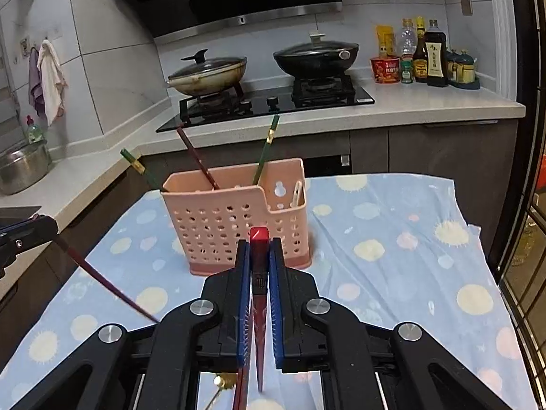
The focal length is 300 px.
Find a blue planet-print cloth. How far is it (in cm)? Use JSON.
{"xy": [397, 253], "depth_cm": 38.9}
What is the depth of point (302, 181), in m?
0.40
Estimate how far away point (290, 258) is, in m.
0.40
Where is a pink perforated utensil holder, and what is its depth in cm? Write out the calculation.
Pixel: (209, 218)
Edges: (173, 225), (305, 213)
Size in the image = √((305 − 173)² + (225 − 213)²) = 133 px
Physical size ≈ 17.7 cm
Distance from the camera = focal length × physical size ÷ size in the image = 300 × 17.7 ÷ 133 = 39.9 cm
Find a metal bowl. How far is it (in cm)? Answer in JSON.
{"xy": [21, 167], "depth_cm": 76.3}
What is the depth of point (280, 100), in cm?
106.7
